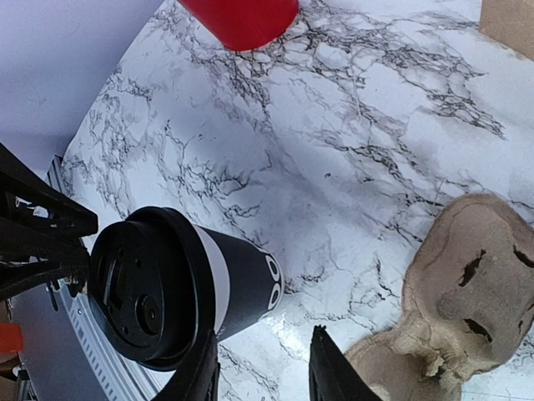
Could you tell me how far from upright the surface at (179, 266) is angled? ~22°
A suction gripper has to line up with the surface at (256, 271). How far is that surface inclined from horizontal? ~85°
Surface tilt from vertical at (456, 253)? ~24°
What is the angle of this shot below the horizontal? ~60°
